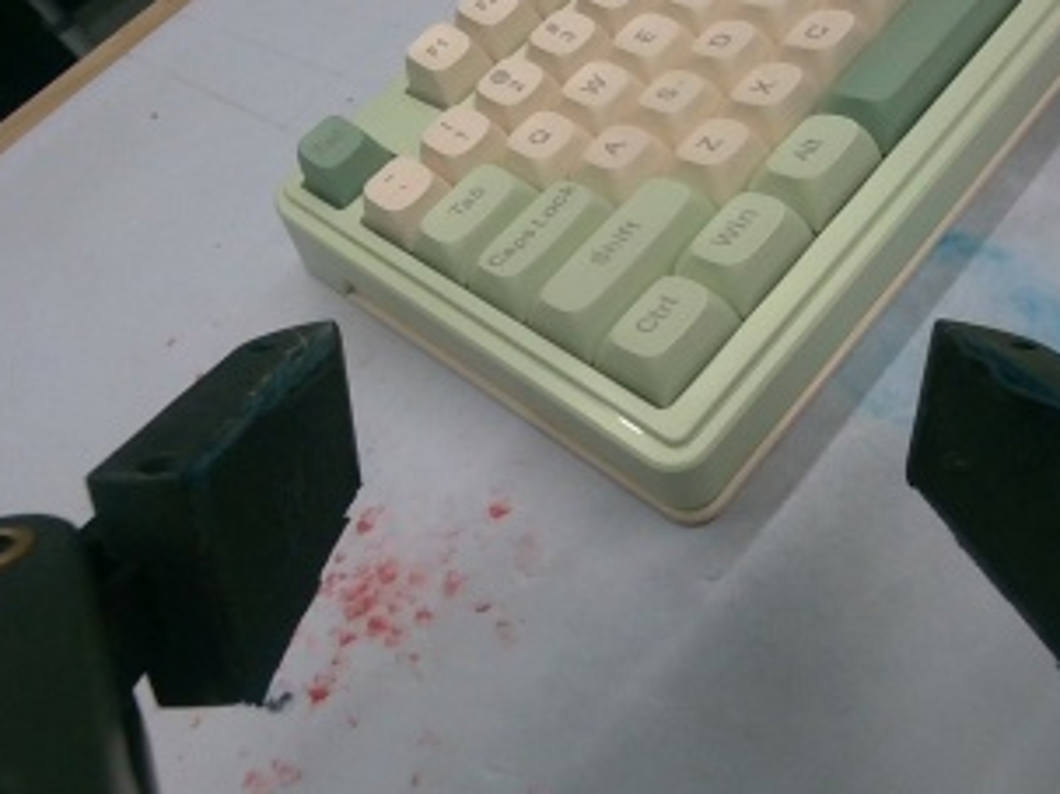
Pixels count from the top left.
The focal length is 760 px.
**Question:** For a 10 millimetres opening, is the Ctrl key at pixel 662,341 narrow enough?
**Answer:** no

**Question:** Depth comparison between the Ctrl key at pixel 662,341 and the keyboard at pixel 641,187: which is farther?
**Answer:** keyboard

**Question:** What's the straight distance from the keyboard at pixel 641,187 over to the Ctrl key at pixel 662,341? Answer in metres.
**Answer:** 0.040

